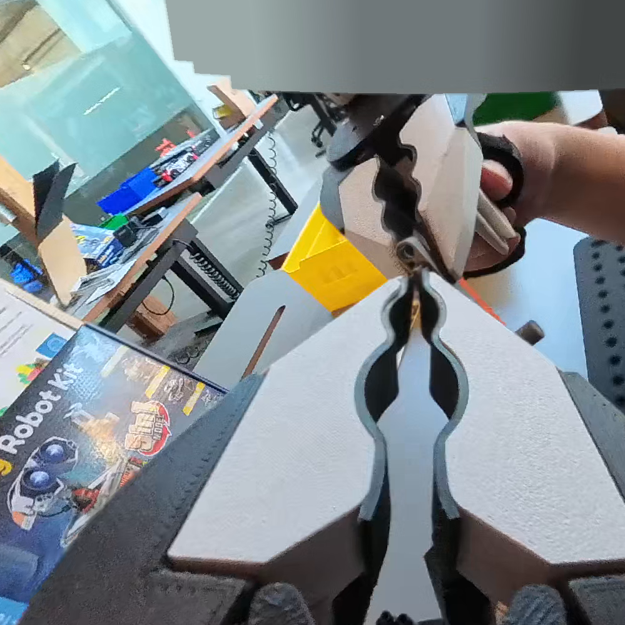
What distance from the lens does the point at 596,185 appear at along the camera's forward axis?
29.9cm

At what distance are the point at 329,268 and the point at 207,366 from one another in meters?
0.329

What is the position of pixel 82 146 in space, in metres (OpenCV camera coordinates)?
(-2.078, -1.575, 5.404)

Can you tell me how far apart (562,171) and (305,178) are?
4485 millimetres

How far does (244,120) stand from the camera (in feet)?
10.966

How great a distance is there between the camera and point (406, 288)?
0.121 meters

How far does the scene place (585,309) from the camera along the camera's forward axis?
1.397ft

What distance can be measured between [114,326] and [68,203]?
3.442 meters

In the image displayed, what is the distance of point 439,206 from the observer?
16.5cm

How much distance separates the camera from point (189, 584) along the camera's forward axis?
0.066 metres

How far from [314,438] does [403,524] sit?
37.8cm

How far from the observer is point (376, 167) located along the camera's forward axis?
0.220 metres

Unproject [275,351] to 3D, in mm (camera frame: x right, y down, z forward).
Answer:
(-48, 60, 810)

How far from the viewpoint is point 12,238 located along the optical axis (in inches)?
175.32

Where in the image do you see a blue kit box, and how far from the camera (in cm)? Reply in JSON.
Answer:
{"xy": [14, 472], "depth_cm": 49.3}
